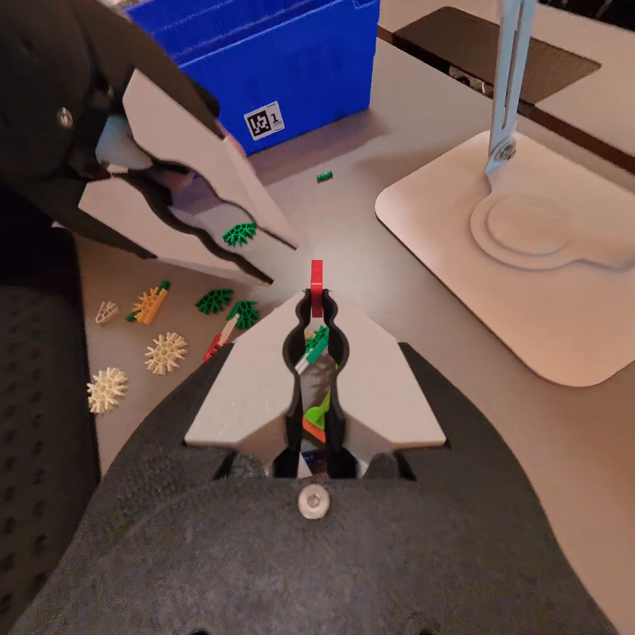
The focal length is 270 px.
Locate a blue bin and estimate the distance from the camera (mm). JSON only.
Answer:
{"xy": [275, 68], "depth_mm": 263}

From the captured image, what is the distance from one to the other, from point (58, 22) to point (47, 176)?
5.9cm

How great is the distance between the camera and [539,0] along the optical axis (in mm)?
1387

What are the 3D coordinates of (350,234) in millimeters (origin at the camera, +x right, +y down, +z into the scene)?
(32, -81, 258)

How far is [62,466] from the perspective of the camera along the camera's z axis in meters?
0.19

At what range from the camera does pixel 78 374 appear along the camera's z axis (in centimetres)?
23.5

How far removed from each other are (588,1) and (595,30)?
6.193ft

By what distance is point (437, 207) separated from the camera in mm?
248

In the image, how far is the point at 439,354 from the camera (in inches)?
7.78

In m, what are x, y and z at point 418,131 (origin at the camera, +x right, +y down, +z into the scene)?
(0.113, -0.210, 0.300)

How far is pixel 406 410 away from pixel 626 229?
0.883ft

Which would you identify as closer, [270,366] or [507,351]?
[270,366]

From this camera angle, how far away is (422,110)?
1.025 feet

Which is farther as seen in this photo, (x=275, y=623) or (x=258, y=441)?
(x=258, y=441)

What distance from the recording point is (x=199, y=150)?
0.13 meters

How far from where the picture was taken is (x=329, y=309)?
4.75 inches

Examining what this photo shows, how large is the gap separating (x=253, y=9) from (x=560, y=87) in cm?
39.2

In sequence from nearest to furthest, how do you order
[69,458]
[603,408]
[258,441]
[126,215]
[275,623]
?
[275,623]
[258,441]
[126,215]
[603,408]
[69,458]
